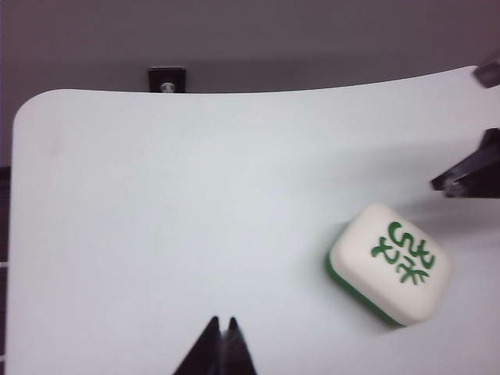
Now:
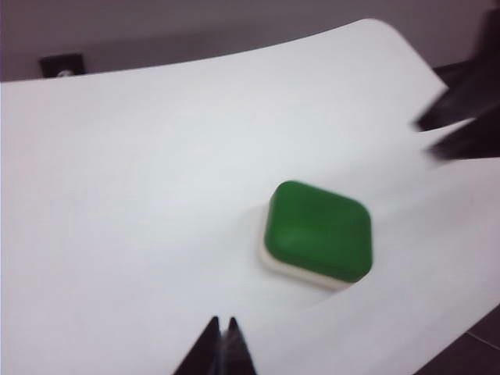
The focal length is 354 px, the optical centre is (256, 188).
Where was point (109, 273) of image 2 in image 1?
[191, 284]
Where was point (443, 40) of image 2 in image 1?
out of view
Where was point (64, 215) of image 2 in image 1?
[160, 220]
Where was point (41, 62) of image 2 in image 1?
[149, 72]
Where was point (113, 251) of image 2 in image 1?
[197, 263]
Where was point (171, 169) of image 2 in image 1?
[259, 193]
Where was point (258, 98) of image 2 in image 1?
[352, 134]
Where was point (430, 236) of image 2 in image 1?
out of view
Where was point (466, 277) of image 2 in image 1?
out of view
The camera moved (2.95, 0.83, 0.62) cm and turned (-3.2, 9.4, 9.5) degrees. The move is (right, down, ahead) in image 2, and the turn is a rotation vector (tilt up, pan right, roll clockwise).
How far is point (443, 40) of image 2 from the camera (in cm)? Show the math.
Same point in image 1: out of view, so can't triangulate
Estimated depth ≈ 131.1 cm
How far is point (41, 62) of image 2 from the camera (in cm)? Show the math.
Same point in image 1: (149, 72)
Lens distortion: small
With the camera's turn undone = (149, 72) rotated by (3.2, -9.4, -9.5) degrees = (57, 67)
Shift in x = 57 − 41 = 16 px
Pixels from centre = 57 − 256 = -199 px
Depth = (focal length × move right − pixels from centre × move ahead) / shift = (354 × 2.95 − (-199) × 0.62) / 16 = (1044.3 − (-123.38)) / 16 = 1167.68 / 16 = 73.0 cm
